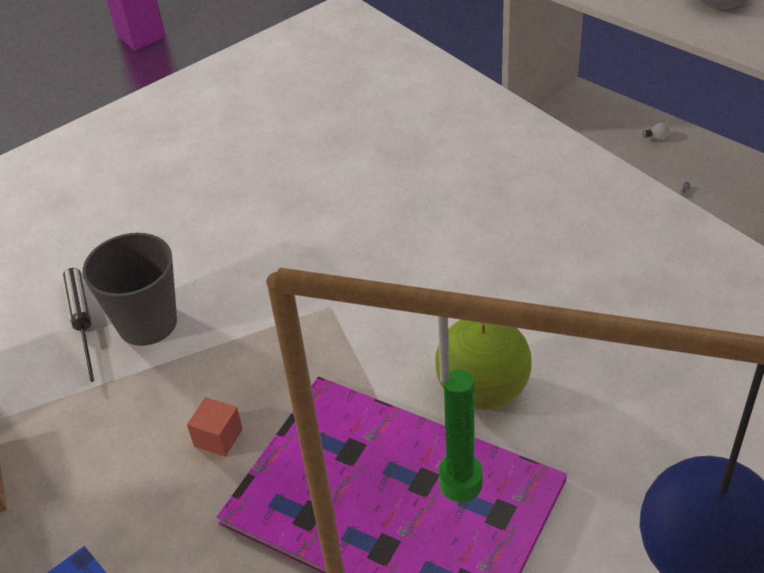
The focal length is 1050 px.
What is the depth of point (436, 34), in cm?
264.0
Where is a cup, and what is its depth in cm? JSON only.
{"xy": [130, 274], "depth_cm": 102.1}
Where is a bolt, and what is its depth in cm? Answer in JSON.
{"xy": [459, 440], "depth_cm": 42.3}
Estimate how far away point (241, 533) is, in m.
0.857
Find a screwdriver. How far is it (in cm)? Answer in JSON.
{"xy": [77, 307], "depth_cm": 102.2}
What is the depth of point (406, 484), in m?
0.867
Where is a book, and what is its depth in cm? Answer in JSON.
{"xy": [392, 495], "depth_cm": 86.1}
